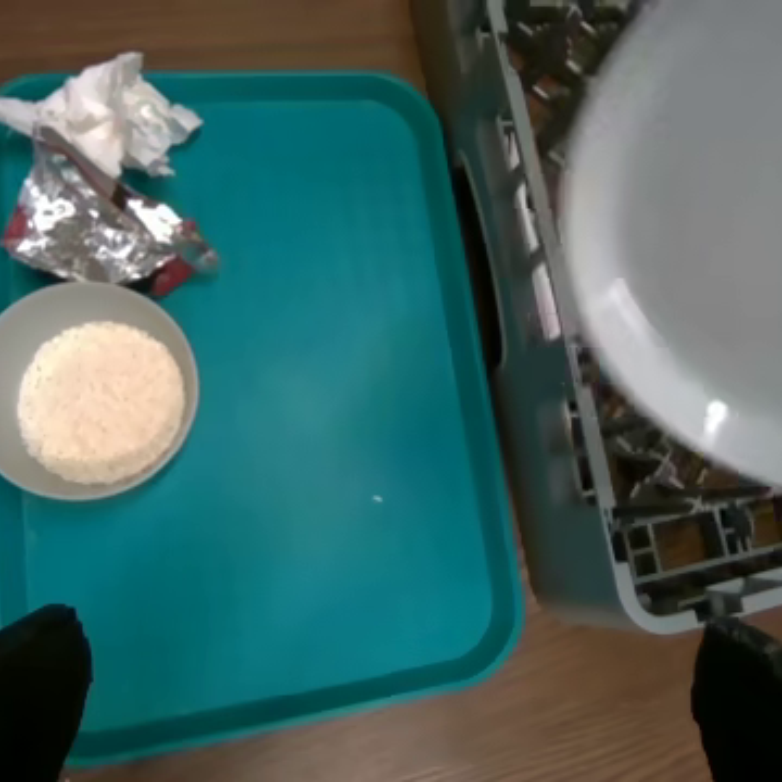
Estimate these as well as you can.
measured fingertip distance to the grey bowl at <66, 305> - 14.3 inches
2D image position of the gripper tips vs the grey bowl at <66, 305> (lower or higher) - lower
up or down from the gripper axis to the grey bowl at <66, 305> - down
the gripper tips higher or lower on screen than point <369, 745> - higher
